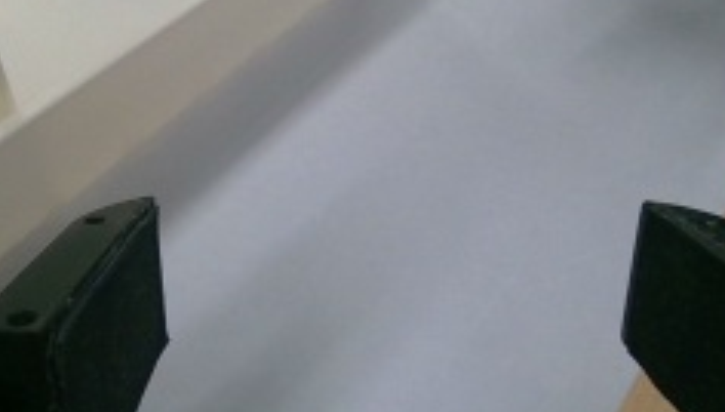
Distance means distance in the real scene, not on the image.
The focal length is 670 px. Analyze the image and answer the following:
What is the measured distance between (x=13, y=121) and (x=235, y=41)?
0.236ft

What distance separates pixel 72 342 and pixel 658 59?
0.810ft

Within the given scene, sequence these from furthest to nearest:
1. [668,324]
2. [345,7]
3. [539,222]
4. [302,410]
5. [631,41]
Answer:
1. [631,41]
2. [345,7]
3. [539,222]
4. [302,410]
5. [668,324]

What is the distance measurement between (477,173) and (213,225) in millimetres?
82

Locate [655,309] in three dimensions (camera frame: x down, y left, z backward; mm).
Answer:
(15, -42, -97)

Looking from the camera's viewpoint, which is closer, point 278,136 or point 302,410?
point 302,410

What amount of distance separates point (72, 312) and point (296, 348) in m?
0.098

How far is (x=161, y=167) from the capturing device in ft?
0.586

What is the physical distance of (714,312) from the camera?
0.280 feet

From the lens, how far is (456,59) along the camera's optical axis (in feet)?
0.751

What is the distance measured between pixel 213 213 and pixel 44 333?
0.112m

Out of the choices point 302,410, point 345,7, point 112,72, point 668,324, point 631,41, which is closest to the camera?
point 668,324

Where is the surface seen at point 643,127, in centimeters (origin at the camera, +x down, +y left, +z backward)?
(-2.7, -9.7, -23.6)

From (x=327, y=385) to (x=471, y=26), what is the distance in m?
0.141

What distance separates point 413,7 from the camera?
9.30 inches

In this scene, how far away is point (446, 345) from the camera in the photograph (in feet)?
0.570

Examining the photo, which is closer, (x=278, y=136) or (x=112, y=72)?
(x=112, y=72)

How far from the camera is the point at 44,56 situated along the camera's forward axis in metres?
0.185

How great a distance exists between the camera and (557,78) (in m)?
0.237

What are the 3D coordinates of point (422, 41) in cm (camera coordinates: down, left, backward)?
(-5.5, -2.0, -22.9)

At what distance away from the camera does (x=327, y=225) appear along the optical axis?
18.3 cm

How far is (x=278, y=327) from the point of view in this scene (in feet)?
0.538

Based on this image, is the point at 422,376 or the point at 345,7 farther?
the point at 345,7
